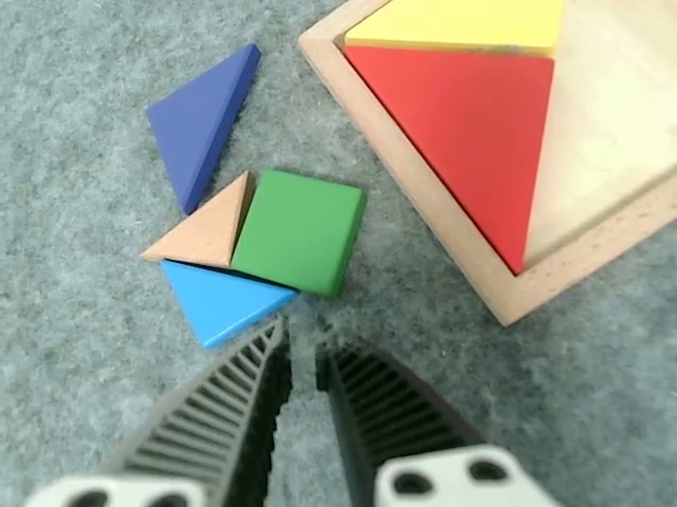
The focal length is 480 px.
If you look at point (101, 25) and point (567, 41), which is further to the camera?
point (101, 25)

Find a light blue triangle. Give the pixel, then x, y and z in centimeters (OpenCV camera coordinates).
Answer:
(223, 299), at (-3.7, 1.4, 15.6)

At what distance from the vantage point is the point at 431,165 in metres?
0.15

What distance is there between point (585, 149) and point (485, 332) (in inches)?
2.51

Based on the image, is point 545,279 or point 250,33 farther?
point 250,33

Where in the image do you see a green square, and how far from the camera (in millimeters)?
[298, 231], 152 millimeters

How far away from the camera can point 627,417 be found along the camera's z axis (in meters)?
0.13

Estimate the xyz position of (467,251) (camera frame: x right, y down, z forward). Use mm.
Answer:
(39, -2, 143)

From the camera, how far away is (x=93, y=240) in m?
0.19

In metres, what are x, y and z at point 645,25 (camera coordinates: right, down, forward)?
(0.098, -0.073, 0.150)

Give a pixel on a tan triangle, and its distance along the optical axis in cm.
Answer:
[208,228], 16.4 cm

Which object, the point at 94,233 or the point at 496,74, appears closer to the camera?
the point at 496,74

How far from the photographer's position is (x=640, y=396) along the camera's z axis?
0.427 feet

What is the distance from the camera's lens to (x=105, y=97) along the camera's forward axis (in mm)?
201

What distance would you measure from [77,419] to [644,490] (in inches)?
7.01

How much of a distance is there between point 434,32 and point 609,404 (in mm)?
128

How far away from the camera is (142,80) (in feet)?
0.65

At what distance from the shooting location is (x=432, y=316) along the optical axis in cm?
14.8

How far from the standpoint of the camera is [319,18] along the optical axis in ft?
0.60

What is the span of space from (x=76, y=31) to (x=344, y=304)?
177 mm
